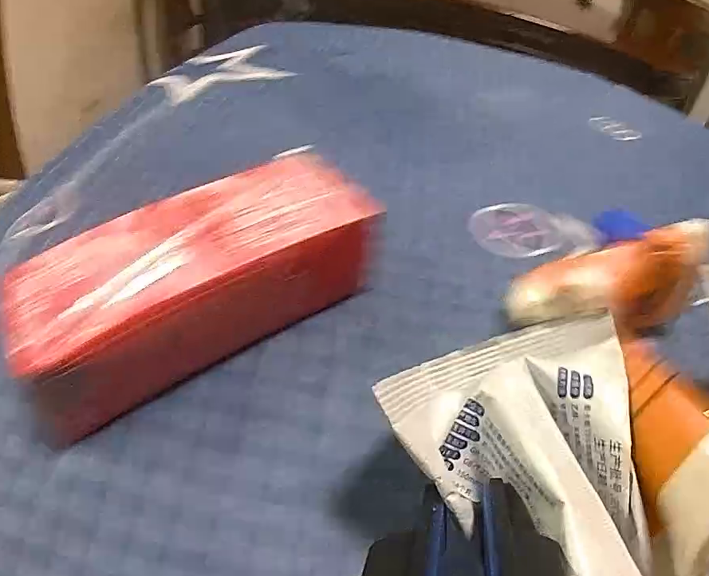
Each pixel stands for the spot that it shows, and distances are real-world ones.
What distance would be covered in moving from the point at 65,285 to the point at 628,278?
8.82 inches

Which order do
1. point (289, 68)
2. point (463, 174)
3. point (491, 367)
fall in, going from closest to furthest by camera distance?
point (491, 367)
point (463, 174)
point (289, 68)

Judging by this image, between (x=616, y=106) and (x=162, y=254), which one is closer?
(x=162, y=254)

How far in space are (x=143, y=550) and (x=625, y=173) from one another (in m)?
0.41

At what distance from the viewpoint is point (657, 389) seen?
0.12m

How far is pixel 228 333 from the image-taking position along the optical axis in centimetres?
18.4

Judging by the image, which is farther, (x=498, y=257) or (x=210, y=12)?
(x=210, y=12)

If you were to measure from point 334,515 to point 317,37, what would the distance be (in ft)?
1.65

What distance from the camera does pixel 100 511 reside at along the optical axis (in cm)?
14.3

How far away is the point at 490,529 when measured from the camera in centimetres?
8.7

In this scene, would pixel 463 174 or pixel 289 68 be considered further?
pixel 289 68

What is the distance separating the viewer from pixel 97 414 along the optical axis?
16.0 centimetres

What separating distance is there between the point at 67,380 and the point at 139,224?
71 millimetres

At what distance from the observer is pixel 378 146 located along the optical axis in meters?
0.32

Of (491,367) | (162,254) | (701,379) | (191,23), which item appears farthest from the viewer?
(191,23)

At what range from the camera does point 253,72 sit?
414 mm

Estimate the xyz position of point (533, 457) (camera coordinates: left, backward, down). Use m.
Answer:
(-0.039, -0.098, 0.037)

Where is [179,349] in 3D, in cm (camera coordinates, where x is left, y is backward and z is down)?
(6.5, -17.2, 2.0)

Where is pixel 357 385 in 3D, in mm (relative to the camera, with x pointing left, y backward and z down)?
(-1, -185, 37)

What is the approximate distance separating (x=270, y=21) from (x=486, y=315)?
188.9cm

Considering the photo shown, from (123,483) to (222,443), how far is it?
4.1 centimetres

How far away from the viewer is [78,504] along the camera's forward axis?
143 millimetres

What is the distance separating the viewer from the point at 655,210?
322 mm
